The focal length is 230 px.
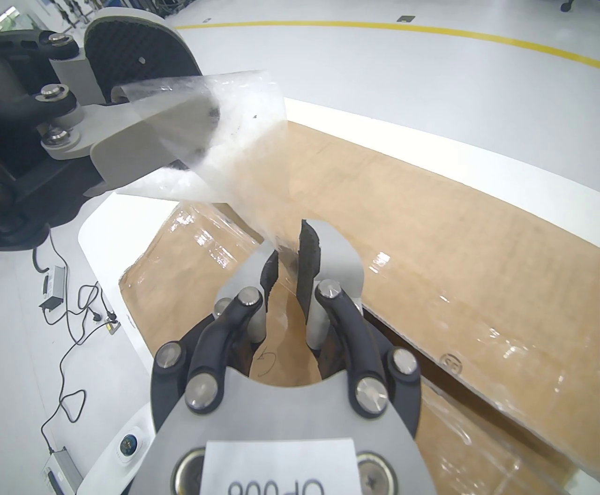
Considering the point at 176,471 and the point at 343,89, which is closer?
the point at 176,471

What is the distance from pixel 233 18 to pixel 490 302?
3.671 m

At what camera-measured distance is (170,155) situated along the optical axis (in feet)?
0.275

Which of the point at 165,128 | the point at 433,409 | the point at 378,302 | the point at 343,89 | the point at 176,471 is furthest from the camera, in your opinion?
the point at 343,89

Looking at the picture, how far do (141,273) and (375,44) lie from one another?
2.102 m

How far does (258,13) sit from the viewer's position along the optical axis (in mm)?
2362

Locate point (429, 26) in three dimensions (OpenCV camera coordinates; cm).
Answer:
(98.3, -154.0, 148.5)

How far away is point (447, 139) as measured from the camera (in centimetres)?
36.1

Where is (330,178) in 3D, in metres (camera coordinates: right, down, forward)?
(0.031, -0.051, 0.190)

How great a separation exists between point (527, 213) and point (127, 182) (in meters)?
0.218

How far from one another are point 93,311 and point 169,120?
5.186 feet

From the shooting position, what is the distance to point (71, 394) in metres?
0.987

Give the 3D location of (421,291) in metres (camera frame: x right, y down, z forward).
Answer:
(0.075, 0.031, 0.130)

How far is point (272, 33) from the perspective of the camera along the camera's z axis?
2030mm

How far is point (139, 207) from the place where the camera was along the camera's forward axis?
0.510 m

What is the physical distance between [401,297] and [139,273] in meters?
0.215

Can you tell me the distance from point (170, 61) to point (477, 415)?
198mm

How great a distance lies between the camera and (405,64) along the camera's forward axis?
1.370 meters

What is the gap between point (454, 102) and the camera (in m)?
1.144

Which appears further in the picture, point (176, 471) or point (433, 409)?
point (433, 409)

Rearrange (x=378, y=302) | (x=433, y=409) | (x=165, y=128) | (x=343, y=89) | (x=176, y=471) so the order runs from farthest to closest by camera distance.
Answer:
(x=343, y=89), (x=378, y=302), (x=433, y=409), (x=165, y=128), (x=176, y=471)

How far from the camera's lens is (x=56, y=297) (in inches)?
49.08
